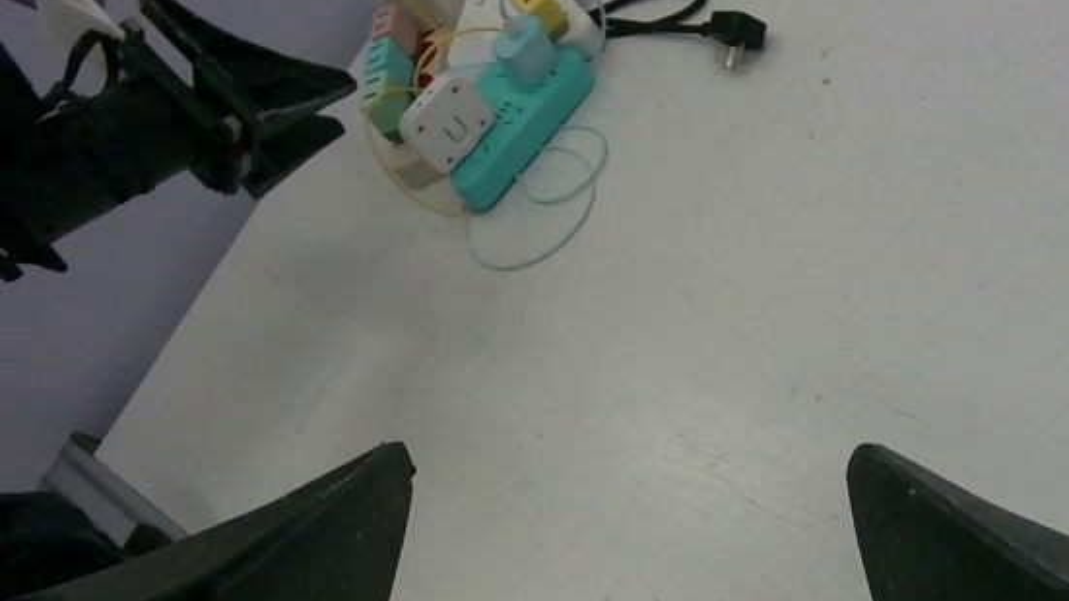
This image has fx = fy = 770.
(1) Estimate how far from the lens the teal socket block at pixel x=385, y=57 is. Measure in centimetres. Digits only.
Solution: 65.6
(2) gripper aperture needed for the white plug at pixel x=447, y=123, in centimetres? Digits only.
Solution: 6.7
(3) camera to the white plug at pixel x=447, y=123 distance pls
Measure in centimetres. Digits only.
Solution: 57.2
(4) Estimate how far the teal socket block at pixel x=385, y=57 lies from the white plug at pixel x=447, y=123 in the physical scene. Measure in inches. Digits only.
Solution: 5.5
